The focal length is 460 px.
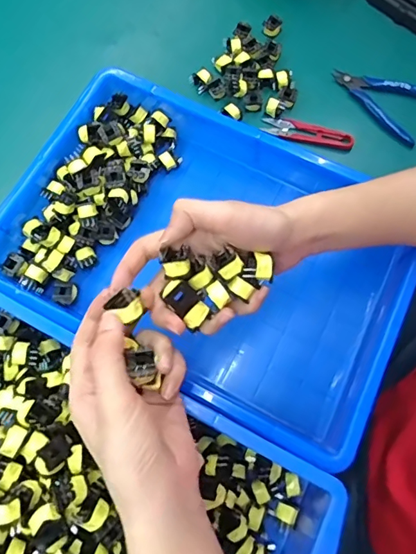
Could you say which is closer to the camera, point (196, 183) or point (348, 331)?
point (348, 331)

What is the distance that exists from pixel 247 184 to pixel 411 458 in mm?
322

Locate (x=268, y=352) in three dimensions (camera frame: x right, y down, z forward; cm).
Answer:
(6.0, 6.9, 45.8)

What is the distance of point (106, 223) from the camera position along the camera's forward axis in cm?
46.2

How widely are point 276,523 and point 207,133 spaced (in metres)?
0.366

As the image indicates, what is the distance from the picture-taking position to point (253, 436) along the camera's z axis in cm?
35.6

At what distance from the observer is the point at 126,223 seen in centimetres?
47.7

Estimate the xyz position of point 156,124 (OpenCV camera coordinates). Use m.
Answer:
(-0.054, -0.162, 0.471)

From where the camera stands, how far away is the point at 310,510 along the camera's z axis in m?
0.401

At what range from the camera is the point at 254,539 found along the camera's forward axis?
39.8 centimetres

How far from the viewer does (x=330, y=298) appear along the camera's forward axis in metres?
0.458

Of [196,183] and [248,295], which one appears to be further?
[196,183]

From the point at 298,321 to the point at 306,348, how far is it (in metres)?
0.026

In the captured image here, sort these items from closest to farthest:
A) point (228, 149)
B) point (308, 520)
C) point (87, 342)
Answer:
point (87, 342), point (308, 520), point (228, 149)

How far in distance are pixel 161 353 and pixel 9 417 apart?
137 millimetres

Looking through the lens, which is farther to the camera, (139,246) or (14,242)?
(14,242)

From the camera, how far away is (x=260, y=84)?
0.500 metres

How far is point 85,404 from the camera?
300 mm

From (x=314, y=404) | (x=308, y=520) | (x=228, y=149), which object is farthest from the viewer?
(x=228, y=149)

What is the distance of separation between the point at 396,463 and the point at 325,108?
0.380 m

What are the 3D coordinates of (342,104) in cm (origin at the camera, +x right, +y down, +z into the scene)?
(15.3, -19.6, 49.2)

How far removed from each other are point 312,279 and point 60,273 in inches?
9.69

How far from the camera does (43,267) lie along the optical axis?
439mm
